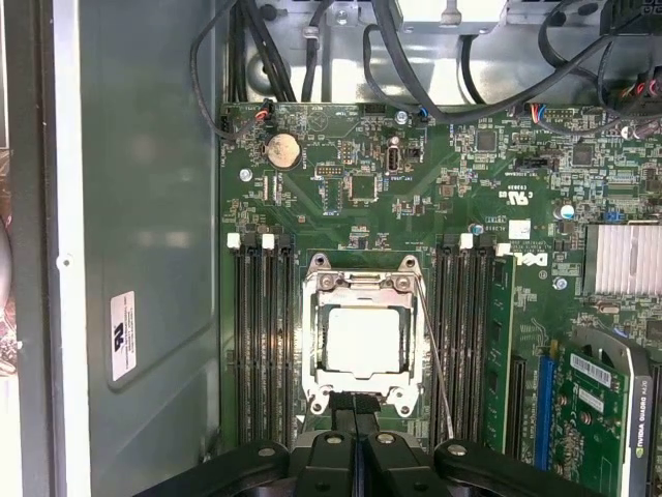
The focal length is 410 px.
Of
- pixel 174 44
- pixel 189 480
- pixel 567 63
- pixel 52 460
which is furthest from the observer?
pixel 567 63

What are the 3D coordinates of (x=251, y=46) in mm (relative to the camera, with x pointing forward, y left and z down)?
(265, 52, -135)

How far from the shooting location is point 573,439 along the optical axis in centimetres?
22.6

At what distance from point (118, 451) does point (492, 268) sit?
0.695 feet

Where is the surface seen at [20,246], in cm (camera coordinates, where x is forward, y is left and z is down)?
(10.8, 8.3, -0.2)

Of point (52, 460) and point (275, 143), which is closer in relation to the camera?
point (52, 460)

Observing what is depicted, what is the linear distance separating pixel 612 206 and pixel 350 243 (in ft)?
0.539

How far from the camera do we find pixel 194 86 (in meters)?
0.213

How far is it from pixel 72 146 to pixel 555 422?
27.8cm

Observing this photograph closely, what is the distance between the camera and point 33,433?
0.112 m

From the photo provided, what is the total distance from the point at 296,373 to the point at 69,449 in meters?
0.161

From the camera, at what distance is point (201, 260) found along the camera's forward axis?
0.236 metres

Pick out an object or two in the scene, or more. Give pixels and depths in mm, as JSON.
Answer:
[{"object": "cpu", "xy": [363, 342], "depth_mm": 253}, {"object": "green motherboard", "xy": [433, 192], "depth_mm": 254}, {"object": "thin socket lever", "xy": [434, 352], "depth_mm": 252}]

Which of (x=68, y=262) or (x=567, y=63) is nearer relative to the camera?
(x=68, y=262)

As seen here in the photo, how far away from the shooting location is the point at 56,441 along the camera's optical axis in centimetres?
11.3

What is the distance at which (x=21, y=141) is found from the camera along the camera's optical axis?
4.19 inches

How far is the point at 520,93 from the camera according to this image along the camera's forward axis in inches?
9.38

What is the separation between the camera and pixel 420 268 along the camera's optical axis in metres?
0.257
